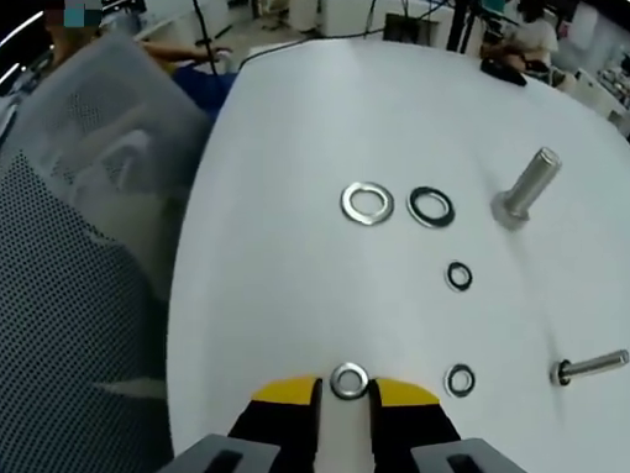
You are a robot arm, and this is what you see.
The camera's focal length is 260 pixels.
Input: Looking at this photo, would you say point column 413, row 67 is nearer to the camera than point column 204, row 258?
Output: nope
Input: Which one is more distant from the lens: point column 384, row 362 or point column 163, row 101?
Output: point column 163, row 101
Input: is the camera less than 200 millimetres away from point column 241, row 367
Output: yep
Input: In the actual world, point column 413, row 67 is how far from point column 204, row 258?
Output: about 367 millimetres
